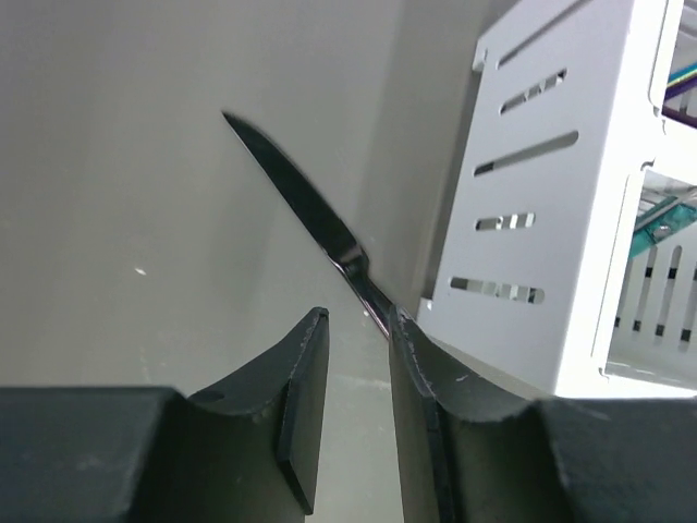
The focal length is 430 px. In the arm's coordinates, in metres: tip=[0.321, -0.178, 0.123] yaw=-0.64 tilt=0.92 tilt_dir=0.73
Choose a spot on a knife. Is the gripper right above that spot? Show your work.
Knife: at (310, 207)
Spot straight below the gripper: (312, 297)
Offset right in the image: about -0.002 m
Offset up in the image: about 0.052 m
Image right, in the arm's axes = (cos(yaw), sin(yaw)) = (cos(-0.64), sin(-0.64)) = (0.802, -0.597)
Image up, in the arm's axes = (-sin(yaw), cos(yaw)) = (0.597, 0.802)
Move = offset right * image right + offset up * image up = -0.002 * (0.802, -0.597) + 0.052 * (0.597, 0.802) = (0.029, 0.043) m
Goal = tip + move = (0.321, -0.178) + (0.029, 0.043) = (0.350, -0.135) m
Length of the move = sqrt(0.029^2 + 0.043^2) = 0.052 m
Lined up (within 0.02 m)? 0.052 >= 0.02, so no
